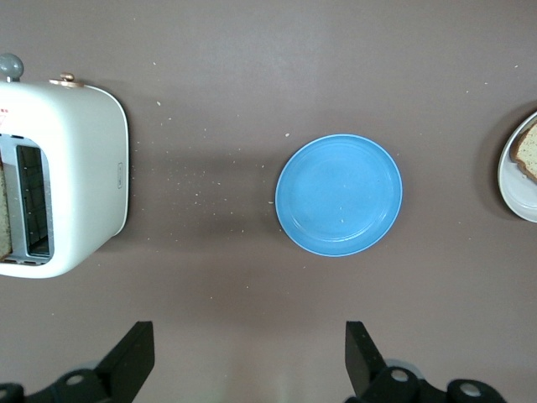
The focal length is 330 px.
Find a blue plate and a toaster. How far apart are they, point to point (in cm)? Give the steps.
Blue plate: pixel (338, 196), depth ≈ 52.6 cm
Toaster: pixel (75, 180), depth ≈ 36.0 cm
Gap in the image plane ≈ 32.7 cm
Depth gap = 52.6 - 36.0 = 16.6 cm
Total distance = sqrt(gap in the image plane^2 + depth gap^2) = sqrt(32.7^2 + 16.6^2) = 36.7 cm
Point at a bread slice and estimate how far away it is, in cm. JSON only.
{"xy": [5, 211], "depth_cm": 35.9}
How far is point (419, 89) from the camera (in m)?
0.484
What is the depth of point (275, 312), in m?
0.597
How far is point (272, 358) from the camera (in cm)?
62.9
